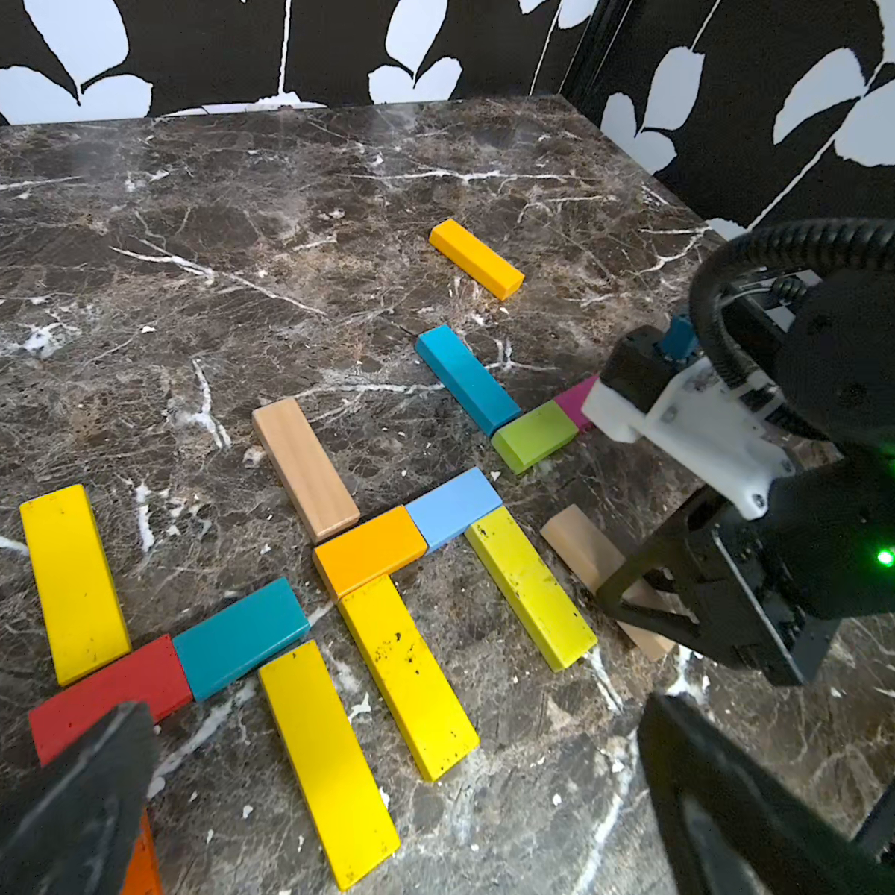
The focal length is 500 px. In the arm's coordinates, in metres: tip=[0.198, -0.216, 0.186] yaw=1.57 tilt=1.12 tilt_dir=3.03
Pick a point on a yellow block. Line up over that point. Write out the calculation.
Yellow block: pixel (329, 766)
Where the gripper would land: (311, 782)
Gap right in the image: about 0.007 m
Gap up in the image: about 0.006 m
Image right, in the arm's axes = (cos(yaw), sin(yaw)) = (cos(1.57), sin(1.57)) = (0.001, 1.000)
Image up, in the arm's axes = (-sin(yaw), cos(yaw)) = (-1.000, 0.001)
Move = gap right * image right + gap up * image up = 0.007 * (0.001, 1.000) + 0.006 * (-1.000, 0.001) = (-0.006, 0.007) m
Target = tip + move = (0.198, -0.216) + (-0.006, 0.007) = (0.192, -0.209) m
Distance to move = sqrt((-0.006)^2 + 0.007^2) = 0.009 m
Lined up before moving (within 0.02 m)? 0.009 < 0.02, so yes
